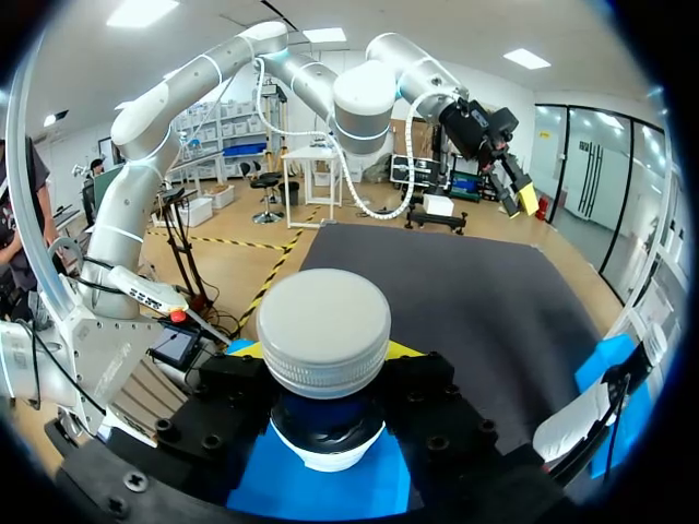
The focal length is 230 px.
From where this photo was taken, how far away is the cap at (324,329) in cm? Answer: roughly 7.0 centimeters
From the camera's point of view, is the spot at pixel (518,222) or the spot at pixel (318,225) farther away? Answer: the spot at pixel (518,222)
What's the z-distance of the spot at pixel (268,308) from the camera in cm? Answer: roughly 7.4 centimeters
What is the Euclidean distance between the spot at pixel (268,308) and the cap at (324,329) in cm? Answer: roughly 2.0 centimeters
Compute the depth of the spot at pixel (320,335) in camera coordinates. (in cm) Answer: roughly 6.8 centimeters
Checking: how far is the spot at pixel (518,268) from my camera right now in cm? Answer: roughly 43.6 centimeters
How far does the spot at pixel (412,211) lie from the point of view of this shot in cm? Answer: roughly 232.1 centimeters
